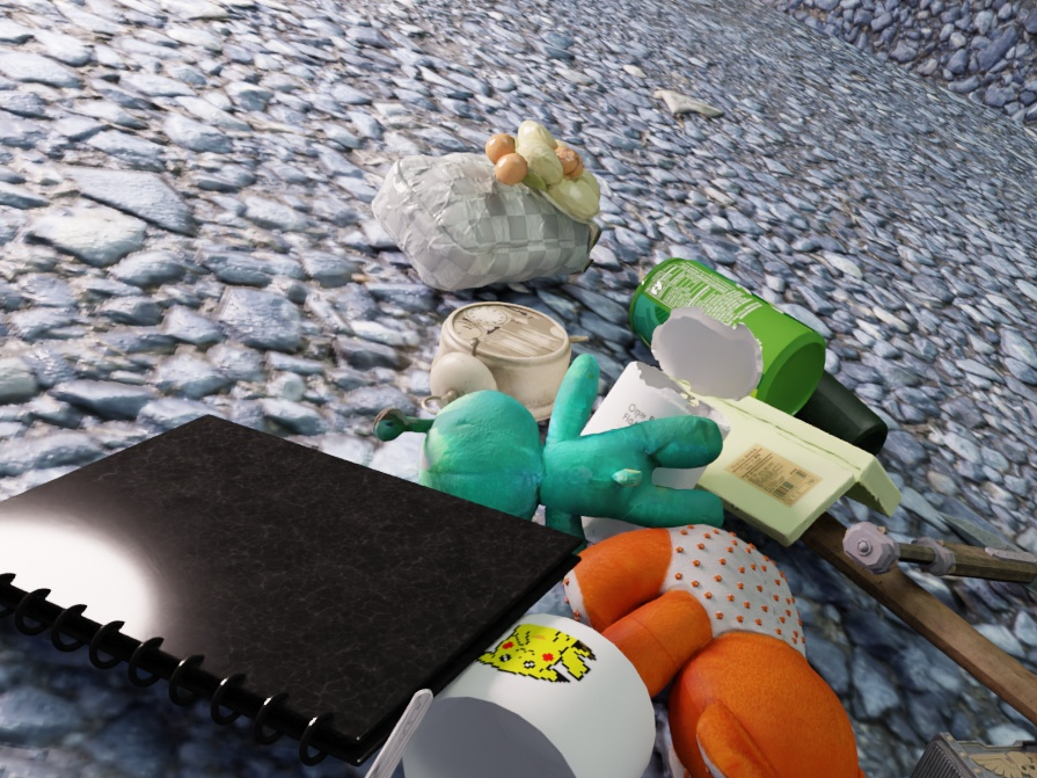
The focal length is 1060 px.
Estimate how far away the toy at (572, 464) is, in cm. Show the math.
Opposite edges: (421, 464), (722, 439)
Physical size ~ 16.3 cm
Apparent size = sqrt((722 - 421)**2 + (464 - 439)**2) = 302 px
Distance from the camera = focal length * physical size / apparent size = 1060 * 16.3 / 302 = 57.2 cm
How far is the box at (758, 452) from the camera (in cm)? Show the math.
Opposite edges: (616, 383), (890, 515)
Physical size ~ 20.4 cm
Apparent size = sqrt((890 - 616)**2 + (515 - 383)**2) = 304 px
Distance from the camera = focal length * physical size / apparent size = 1060 * 20.4 / 304 = 71.1 cm
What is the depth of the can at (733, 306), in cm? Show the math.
Opposite edges: (638, 285), (821, 378)
Physical size ~ 15.9 cm
Apparent size = sqrt((821 - 638)**2 + (378 - 285)**2) = 205 px
Distance from the camera = focal length * physical size / apparent size = 1060 * 15.9 / 205 = 82.2 cm
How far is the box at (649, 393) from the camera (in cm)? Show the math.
Opposite edges: (740, 325), (589, 541)
Physical size ~ 16.0 cm
Apparent size = sqrt((740 - 589)**2 + (541 - 325)**2) = 264 px
Distance from the camera = focal length * physical size / apparent size = 1060 * 16.0 / 264 = 64.2 cm
